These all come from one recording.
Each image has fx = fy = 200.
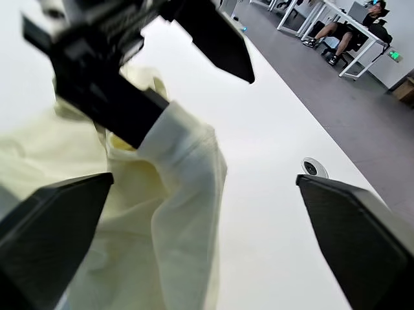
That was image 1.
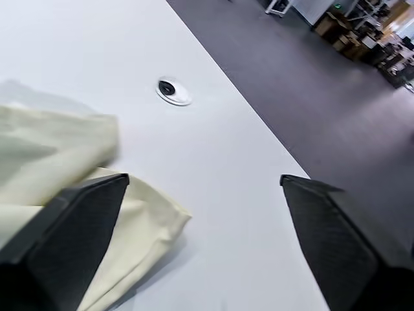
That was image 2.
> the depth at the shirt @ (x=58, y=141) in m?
approximately 0.178 metres
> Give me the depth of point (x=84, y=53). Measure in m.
approximately 0.247 metres
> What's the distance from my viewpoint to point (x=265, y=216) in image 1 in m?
approximately 0.258 metres
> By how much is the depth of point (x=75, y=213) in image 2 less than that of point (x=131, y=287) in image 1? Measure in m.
0.097 metres
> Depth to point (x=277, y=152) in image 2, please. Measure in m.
approximately 0.328 metres
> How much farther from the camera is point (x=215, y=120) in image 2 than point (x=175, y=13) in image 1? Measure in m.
0.153 metres
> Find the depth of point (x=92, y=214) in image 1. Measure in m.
approximately 0.082 metres
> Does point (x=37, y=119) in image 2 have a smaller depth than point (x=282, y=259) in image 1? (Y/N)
Y
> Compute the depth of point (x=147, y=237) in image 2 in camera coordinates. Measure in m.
approximately 0.172 metres
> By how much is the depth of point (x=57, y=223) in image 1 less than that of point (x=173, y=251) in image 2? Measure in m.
0.117 metres
